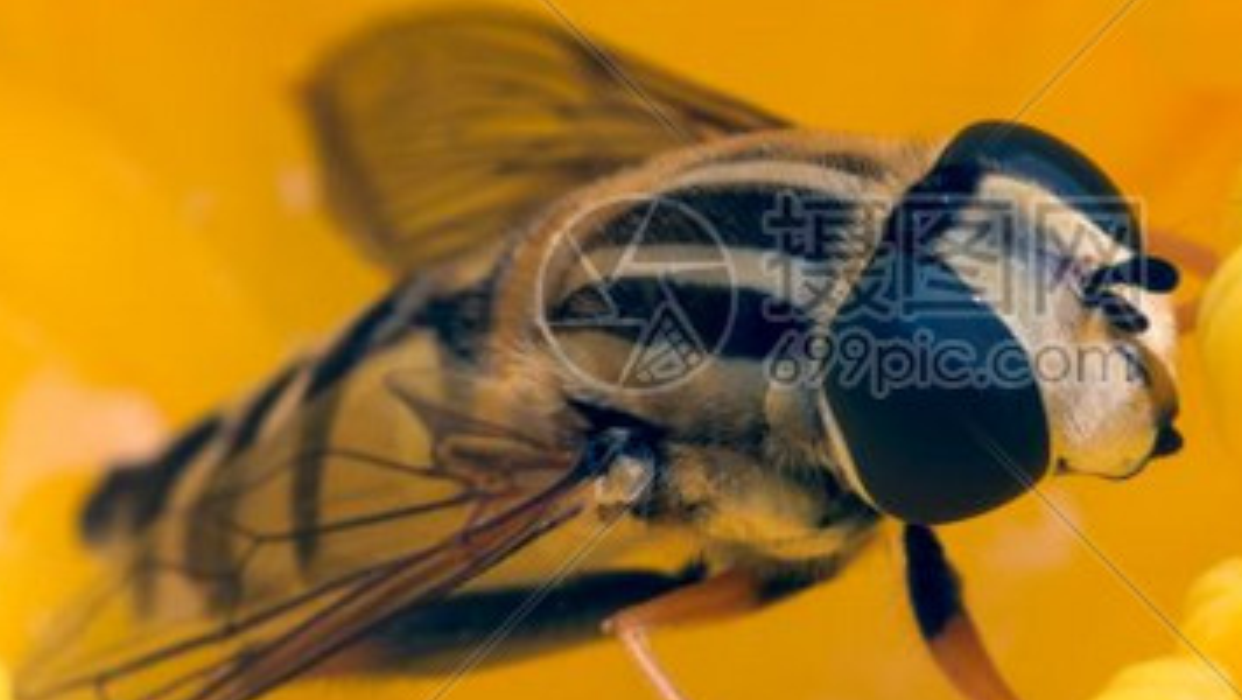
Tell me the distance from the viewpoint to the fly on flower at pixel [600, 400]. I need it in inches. 2
